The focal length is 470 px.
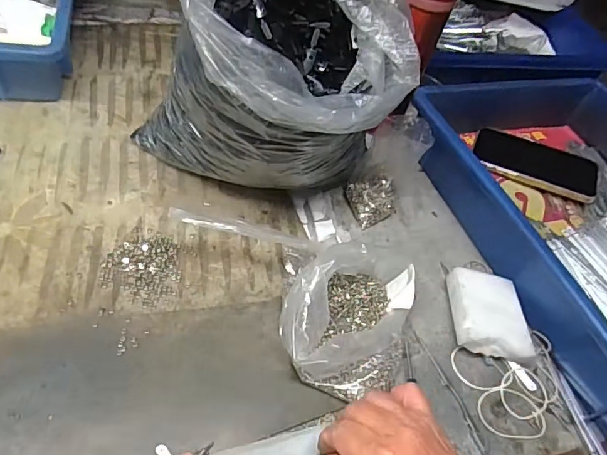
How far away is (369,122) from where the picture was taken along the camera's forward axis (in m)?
0.37

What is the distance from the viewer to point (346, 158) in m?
0.47

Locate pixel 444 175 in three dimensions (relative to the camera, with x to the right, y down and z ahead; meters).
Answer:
(0.155, -0.058, 0.530)

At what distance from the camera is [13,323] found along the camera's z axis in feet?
1.18

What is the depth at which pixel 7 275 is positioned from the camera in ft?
1.26

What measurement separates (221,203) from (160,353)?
164 mm

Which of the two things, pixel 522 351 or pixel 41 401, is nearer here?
pixel 41 401

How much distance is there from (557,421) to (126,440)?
1.111ft

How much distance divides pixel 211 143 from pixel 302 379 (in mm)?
211

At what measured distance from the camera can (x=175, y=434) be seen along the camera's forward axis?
331 mm

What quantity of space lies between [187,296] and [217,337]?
0.151 feet

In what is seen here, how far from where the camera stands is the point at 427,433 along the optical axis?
0.30m

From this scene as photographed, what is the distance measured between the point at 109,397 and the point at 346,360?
181 millimetres

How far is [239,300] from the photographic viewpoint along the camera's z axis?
0.41m

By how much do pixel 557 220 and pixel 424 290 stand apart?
20.8 centimetres

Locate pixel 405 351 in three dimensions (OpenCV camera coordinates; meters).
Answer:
(0.086, 0.106, 0.406)

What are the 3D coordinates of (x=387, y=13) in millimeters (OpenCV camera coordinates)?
(68, -174, 388)

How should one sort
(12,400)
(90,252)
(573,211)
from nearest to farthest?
1. (12,400)
2. (90,252)
3. (573,211)

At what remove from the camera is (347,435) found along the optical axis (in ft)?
0.99

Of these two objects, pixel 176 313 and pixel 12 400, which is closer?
pixel 12 400

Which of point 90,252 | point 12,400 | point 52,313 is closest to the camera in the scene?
point 12,400

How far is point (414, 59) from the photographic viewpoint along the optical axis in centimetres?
38.4

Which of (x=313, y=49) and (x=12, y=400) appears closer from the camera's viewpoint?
(x=12, y=400)
